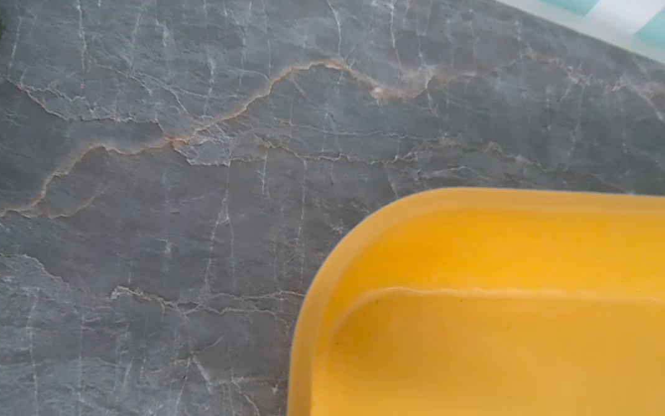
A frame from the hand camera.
Question: How far is it from the spot at pixel [287, 44] over to the spot at pixel [34, 118]? Use inches. Round it.
Answer: 5

Question: Would you say the spot at pixel [537, 395] sits under 10 inches away from the camera? Reply YES or NO.
Answer: YES

Question: Compared with the spot at pixel [635, 103], is the spot at pixel [34, 118] farther from the camera? Reply YES or NO.
Answer: NO

Question: What distance separates the spot at pixel [224, 38] from the camera? Use inches. Round it.
Answer: 8

Question: What depth would a depth sensor at the camera report for the spot at pixel [15, 3]? Use inches. Round it.
Answer: 7

